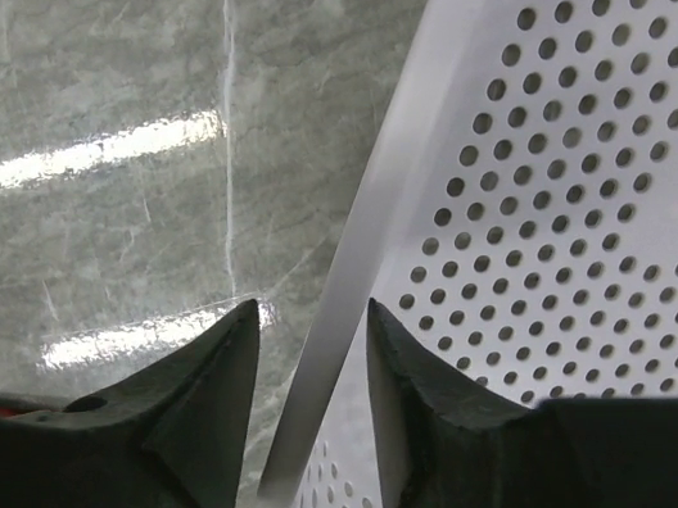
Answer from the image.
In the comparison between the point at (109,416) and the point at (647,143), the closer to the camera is the point at (109,416).
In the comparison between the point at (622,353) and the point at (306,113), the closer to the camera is the point at (306,113).
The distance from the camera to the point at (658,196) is 188 millimetres.
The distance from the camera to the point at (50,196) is 187 millimetres.
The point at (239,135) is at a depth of 181 millimetres.
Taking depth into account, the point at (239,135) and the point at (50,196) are 76 millimetres apart.
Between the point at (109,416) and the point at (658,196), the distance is 196 millimetres.
